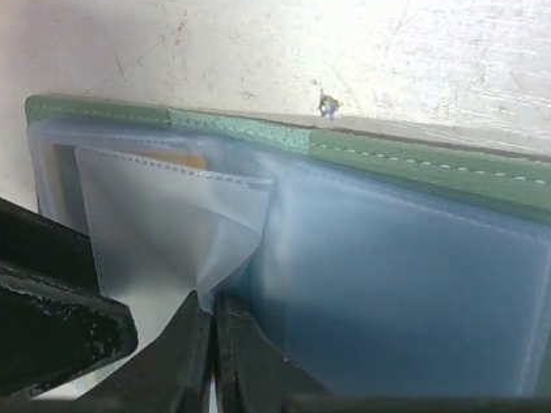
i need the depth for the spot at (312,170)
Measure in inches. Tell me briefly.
The spot at (312,170) has a depth from the camera of 4.7 inches.
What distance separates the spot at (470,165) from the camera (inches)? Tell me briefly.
The distance from the camera to the spot at (470,165) is 4.0 inches.
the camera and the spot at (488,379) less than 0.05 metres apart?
no
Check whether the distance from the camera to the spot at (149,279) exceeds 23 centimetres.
no
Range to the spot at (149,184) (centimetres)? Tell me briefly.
Looking through the camera, the spot at (149,184) is about 13.7 centimetres away.
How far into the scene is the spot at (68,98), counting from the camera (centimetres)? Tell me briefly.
The distance between the lens and the spot at (68,98) is 16.5 centimetres.
